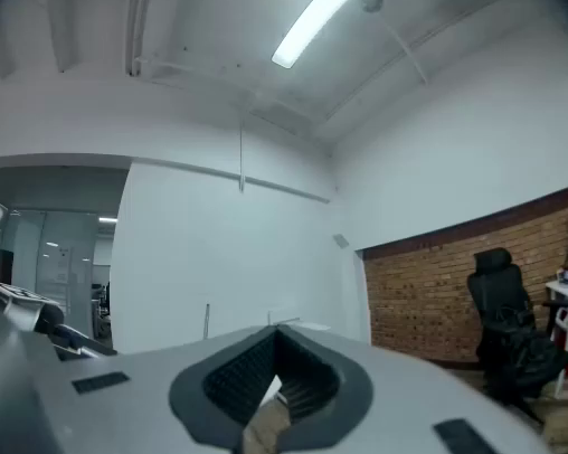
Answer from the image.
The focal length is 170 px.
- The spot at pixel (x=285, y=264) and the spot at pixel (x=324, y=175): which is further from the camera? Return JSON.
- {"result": "spot at pixel (x=324, y=175)"}
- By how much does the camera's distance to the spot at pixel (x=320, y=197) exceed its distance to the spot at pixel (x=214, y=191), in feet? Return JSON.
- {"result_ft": 2}
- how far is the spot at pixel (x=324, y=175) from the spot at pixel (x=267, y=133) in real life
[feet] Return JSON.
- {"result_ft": 3}
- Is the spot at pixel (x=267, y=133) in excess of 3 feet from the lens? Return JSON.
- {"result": true}
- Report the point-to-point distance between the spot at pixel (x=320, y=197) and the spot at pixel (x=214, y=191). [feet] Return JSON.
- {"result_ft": 4}
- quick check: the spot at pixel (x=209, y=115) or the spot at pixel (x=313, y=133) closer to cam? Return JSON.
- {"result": "spot at pixel (x=209, y=115)"}
